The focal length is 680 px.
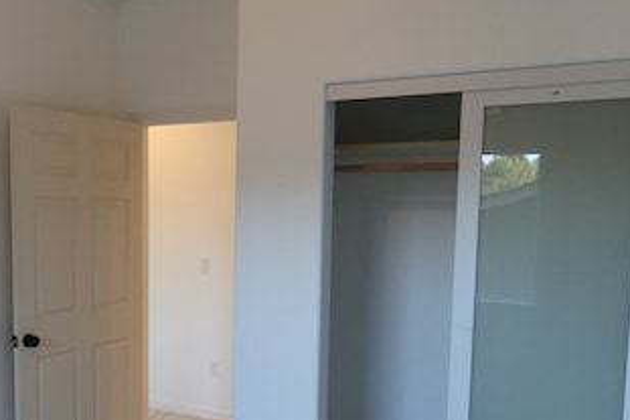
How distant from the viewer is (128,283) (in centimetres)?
381

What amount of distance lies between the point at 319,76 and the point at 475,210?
78 cm

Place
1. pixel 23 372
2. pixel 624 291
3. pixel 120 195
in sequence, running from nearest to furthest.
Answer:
pixel 624 291 < pixel 23 372 < pixel 120 195

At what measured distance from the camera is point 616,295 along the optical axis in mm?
2367

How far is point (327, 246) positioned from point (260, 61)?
0.79 meters

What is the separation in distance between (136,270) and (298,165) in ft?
5.21

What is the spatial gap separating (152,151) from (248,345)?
272cm

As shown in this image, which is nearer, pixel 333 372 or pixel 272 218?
pixel 272 218

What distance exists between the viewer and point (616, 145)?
2391 millimetres

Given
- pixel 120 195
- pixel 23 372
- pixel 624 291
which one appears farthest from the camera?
pixel 120 195

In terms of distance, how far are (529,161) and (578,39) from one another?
0.40 meters

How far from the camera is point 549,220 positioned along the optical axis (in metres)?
2.46

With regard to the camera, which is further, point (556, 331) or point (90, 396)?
point (90, 396)

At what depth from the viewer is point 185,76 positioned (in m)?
3.78

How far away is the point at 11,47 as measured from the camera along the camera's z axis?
326 cm

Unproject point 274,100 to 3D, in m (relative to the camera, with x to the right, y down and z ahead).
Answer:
(-0.17, -0.43, 2.79)

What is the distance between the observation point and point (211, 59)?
12.1 ft

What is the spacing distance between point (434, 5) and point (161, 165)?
306 cm

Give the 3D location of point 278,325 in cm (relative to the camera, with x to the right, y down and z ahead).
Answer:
(-15, 47, 276)

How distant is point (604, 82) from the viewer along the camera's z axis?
2.37 meters

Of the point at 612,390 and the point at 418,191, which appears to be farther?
the point at 418,191

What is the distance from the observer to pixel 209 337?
199 inches

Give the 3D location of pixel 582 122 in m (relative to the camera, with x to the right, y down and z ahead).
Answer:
(0.86, -0.27, 2.43)
